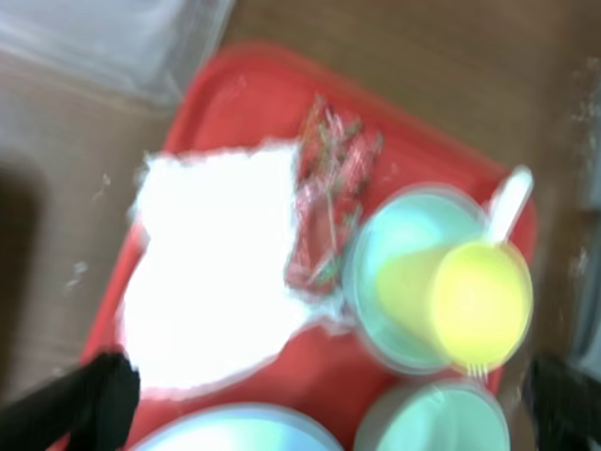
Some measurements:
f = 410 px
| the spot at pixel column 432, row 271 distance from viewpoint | 23.1 cm. |
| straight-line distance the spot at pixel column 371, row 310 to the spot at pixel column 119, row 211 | 17.5 cm. |
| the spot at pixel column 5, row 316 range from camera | 23.6 cm. |
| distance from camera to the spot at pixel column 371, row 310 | 28.2 cm. |
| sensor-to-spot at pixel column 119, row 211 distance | 25.6 cm. |
